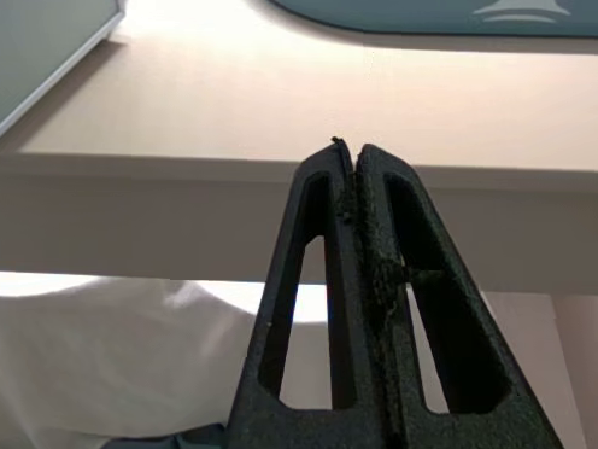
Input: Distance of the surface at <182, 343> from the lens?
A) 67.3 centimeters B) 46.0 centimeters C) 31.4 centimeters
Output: A) 67.3 centimeters
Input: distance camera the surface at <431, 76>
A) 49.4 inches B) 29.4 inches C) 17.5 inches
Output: C) 17.5 inches
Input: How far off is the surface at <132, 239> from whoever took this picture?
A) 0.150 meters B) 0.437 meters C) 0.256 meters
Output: B) 0.437 meters
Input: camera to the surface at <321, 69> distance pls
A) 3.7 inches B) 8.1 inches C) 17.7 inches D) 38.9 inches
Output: C) 17.7 inches
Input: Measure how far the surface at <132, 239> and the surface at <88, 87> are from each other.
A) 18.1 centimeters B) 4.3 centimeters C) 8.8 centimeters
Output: C) 8.8 centimeters
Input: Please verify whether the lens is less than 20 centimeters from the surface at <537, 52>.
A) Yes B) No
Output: B) No
